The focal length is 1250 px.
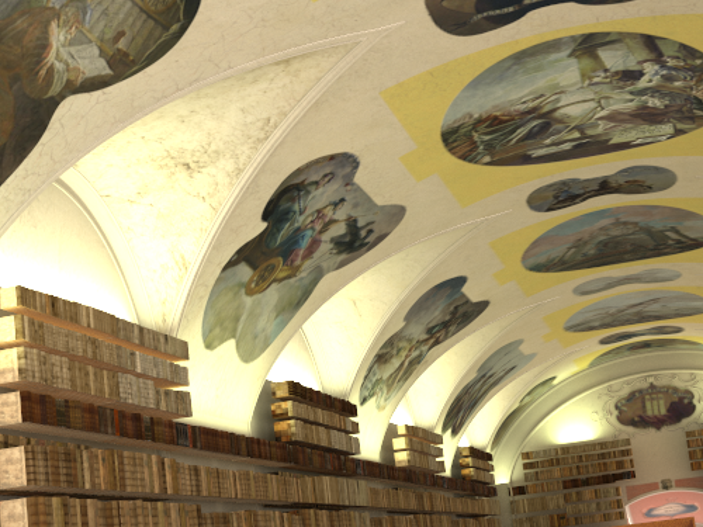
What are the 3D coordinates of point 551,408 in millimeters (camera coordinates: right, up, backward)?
(6367, -4594, -39190)

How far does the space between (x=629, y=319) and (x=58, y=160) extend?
2351 centimetres

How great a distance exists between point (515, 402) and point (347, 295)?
659 inches

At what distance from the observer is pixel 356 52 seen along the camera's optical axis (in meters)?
13.3

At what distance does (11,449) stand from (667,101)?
9684 mm

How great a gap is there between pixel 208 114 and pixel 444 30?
269 cm

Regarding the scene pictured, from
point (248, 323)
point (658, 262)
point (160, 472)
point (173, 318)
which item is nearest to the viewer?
point (160, 472)

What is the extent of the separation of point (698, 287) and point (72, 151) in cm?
2004

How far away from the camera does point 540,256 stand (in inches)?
941

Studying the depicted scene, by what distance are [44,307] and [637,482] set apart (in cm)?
2944

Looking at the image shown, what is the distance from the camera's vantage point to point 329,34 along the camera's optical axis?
12726 mm

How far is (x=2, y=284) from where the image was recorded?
12.4 meters

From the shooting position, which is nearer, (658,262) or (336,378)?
(336,378)

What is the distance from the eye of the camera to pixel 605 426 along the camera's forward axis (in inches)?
1521

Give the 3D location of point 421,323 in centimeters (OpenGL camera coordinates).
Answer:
(134, -117, -2393)

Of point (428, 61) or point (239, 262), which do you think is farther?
point (239, 262)

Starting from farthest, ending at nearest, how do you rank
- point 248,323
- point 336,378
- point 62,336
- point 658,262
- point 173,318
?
point 658,262 → point 336,378 → point 248,323 → point 173,318 → point 62,336

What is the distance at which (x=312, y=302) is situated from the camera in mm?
18857

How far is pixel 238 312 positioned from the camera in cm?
1679

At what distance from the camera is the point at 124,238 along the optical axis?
1501cm

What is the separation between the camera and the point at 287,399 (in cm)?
1926

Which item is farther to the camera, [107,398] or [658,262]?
[658,262]

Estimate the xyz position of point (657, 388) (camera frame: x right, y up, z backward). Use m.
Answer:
(9.55, -3.90, -38.45)
